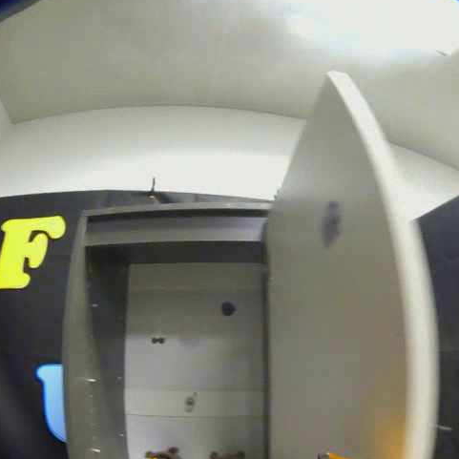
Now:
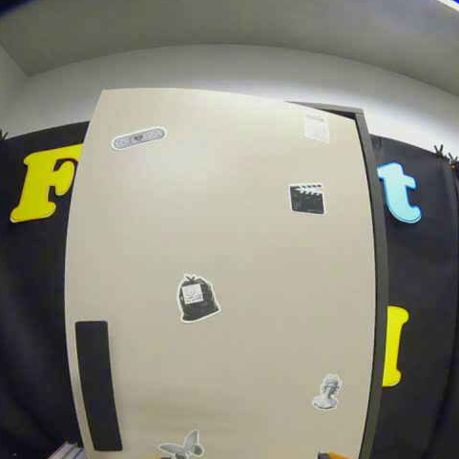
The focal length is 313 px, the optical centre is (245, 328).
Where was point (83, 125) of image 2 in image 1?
[55, 196]
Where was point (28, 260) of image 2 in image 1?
[3, 326]
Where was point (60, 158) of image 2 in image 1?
[34, 230]
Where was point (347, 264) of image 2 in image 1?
moved
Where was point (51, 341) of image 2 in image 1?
[23, 403]
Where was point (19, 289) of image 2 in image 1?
out of view
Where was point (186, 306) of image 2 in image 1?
moved
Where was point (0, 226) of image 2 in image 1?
out of view
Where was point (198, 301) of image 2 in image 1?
moved
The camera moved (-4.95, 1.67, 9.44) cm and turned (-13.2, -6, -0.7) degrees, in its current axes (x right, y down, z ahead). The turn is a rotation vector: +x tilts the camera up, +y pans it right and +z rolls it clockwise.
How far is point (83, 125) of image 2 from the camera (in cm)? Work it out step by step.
Same point in image 1: (55, 196)
Lens distortion: too large to triangulate
Estimated depth ≈ 69.7 cm
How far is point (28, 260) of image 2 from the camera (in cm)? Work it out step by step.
Same point in image 1: (3, 326)
Lens distortion: too large to triangulate
Estimated depth ≈ 71.1 cm
